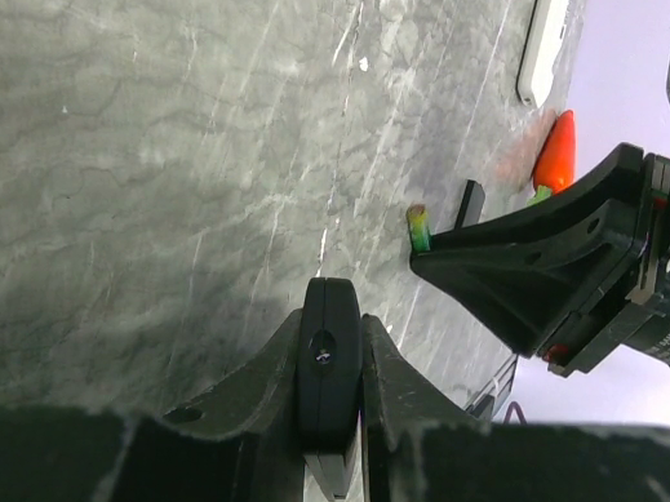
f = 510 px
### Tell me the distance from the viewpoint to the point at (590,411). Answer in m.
approximately 0.729m

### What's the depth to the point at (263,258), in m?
approximately 0.167m

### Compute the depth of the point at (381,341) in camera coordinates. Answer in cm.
approximately 11.7cm

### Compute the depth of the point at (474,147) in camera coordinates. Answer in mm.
approximately 347mm

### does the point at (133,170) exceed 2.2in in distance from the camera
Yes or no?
yes

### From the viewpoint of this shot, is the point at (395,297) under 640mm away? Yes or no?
yes

